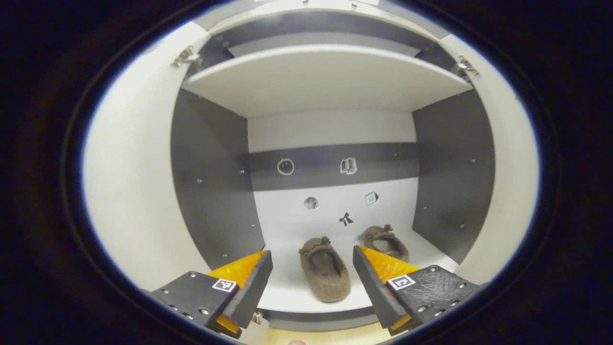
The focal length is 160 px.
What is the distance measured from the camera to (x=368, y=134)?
0.37 m

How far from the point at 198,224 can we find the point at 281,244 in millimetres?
301

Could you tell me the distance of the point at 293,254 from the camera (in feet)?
1.24

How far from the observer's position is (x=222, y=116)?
0.26 m

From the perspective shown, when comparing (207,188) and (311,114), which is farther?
(311,114)

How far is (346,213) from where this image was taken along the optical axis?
1.309ft

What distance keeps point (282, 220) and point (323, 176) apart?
181mm

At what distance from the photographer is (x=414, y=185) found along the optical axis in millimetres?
383

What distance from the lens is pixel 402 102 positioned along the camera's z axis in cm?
28.6

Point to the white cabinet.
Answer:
(129, 191)

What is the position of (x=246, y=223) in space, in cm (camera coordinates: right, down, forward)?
(-14.5, 13.6, 33.4)

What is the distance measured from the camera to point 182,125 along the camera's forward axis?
15.0 centimetres

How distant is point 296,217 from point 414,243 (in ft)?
1.20

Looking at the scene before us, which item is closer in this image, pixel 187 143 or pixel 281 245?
pixel 187 143

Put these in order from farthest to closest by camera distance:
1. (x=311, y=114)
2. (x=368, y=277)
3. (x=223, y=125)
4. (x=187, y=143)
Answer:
(x=311, y=114) → (x=223, y=125) → (x=187, y=143) → (x=368, y=277)

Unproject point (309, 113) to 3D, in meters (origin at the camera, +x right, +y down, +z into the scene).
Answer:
(0.006, -0.182, 0.374)

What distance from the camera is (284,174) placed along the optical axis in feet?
1.28

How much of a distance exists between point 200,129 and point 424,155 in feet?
1.76
